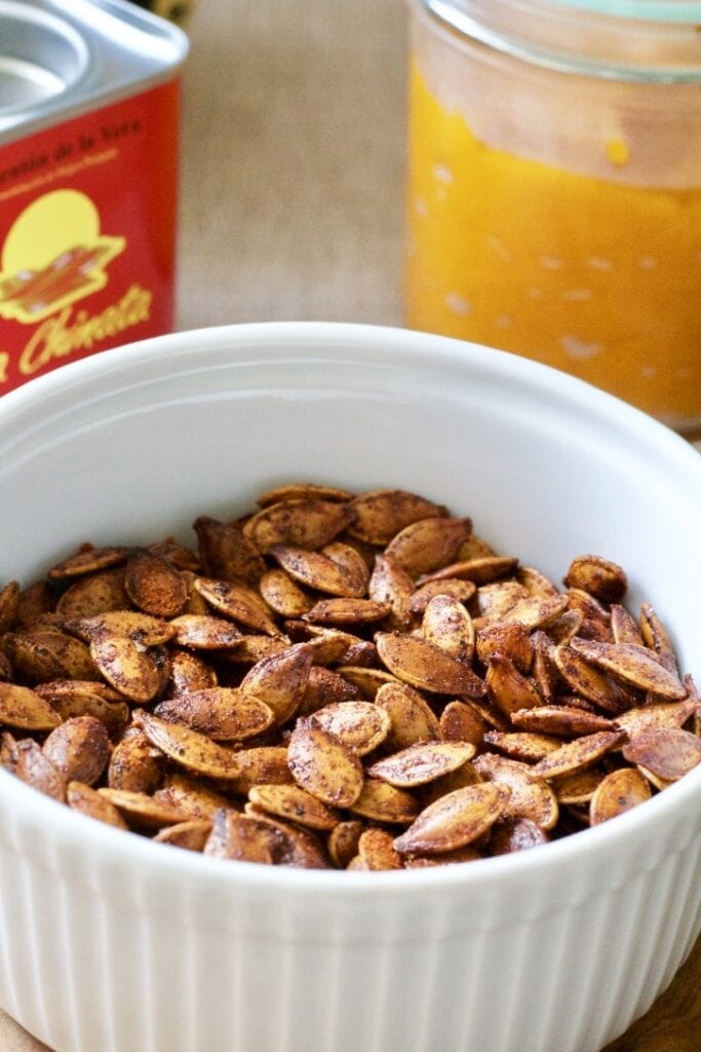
the single pumpkin seed at x=219, y=712 depth: 30.4 cm
distance from camera to the surface at x=489, y=370: 34.3 cm
the surface at x=620, y=10 range from camera: 36.7 cm
dist the surface at x=489, y=370 to the single pumpkin seed at x=219, y=712: 7.7 cm
